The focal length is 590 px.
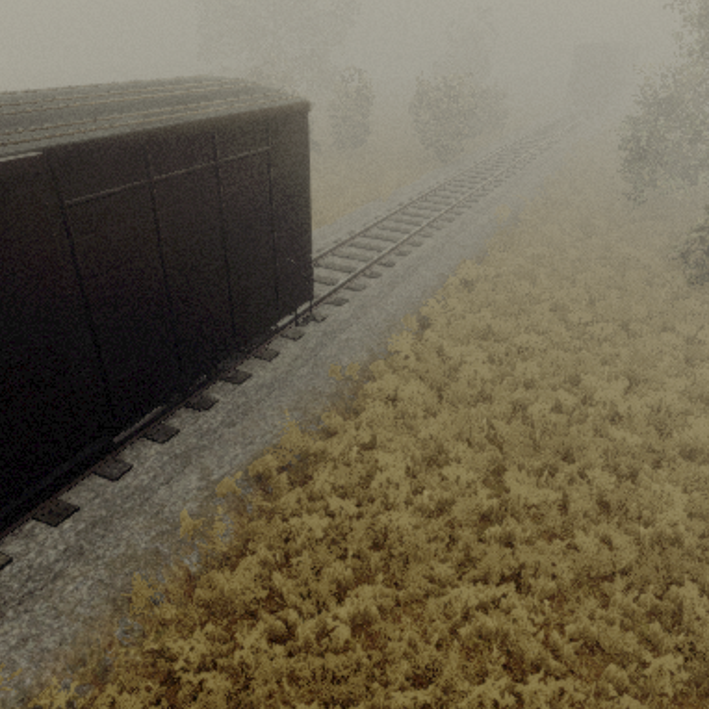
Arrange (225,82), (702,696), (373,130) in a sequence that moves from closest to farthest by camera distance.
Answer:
1. (702,696)
2. (225,82)
3. (373,130)

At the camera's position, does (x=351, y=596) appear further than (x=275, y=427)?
No

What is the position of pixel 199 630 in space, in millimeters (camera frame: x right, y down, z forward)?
(-1867, 3365, 7159)

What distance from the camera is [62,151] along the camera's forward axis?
257 inches

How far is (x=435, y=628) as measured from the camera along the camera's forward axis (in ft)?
24.3

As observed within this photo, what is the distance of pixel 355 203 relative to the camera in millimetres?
23947

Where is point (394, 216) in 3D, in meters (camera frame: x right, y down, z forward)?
(1.49, -4.89, 21.49)

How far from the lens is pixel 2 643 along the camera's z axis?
22.3ft

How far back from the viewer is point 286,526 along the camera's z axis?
8701 mm

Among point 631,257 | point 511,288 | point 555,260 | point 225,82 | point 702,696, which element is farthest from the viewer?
point 631,257

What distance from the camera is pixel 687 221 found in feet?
74.5

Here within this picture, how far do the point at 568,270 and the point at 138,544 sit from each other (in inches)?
576

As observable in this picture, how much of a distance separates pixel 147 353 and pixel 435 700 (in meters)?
5.75

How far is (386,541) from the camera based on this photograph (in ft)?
28.0

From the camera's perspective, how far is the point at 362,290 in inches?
616

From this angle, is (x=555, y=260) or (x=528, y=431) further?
(x=555, y=260)

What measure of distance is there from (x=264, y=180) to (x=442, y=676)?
25.3 feet

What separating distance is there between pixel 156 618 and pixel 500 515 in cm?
525

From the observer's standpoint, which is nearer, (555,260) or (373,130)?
(555,260)
